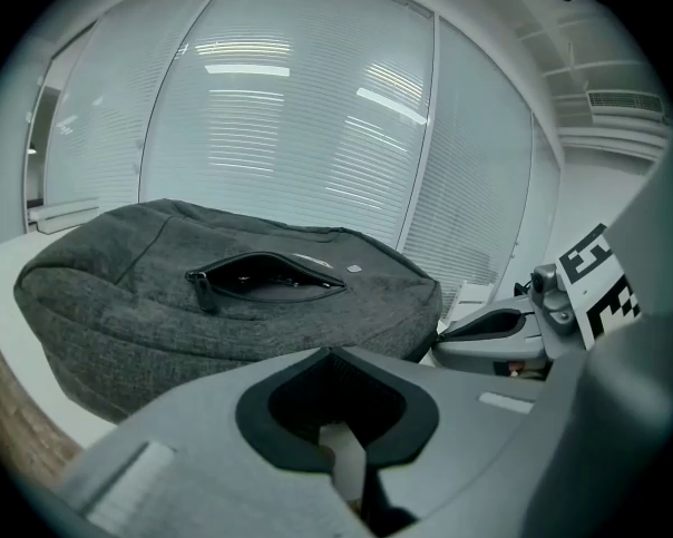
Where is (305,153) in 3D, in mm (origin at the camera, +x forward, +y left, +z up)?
(511, 105, 406)

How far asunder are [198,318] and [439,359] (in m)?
0.205

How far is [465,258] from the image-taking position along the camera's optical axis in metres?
0.876

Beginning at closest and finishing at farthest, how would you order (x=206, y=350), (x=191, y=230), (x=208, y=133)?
(x=206, y=350)
(x=191, y=230)
(x=208, y=133)

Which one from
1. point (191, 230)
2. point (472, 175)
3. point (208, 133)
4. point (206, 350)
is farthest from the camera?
point (472, 175)

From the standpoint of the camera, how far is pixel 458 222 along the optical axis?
76.4 centimetres

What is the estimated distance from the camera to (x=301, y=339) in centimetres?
10.9

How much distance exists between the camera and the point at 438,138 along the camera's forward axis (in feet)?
1.877

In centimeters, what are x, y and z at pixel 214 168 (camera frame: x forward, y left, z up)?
(45.4, 42.7, 35.4)

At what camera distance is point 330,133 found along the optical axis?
0.500 metres

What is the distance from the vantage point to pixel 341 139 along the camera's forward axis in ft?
1.693

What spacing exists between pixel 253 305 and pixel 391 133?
2.476 ft

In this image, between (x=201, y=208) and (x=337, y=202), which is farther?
(x=337, y=202)

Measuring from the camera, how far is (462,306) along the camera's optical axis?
809 mm

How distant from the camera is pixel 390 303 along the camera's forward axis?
183mm

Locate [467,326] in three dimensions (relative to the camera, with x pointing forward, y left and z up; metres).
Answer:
(0.142, -0.134, -0.059)

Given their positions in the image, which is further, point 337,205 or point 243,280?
point 337,205

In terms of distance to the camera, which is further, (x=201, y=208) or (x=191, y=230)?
(x=201, y=208)

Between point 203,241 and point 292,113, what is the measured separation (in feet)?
1.929

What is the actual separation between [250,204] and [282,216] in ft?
0.412

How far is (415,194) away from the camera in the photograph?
634 mm

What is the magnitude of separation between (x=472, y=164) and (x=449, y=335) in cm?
100.6

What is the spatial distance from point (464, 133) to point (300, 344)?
43.32 inches
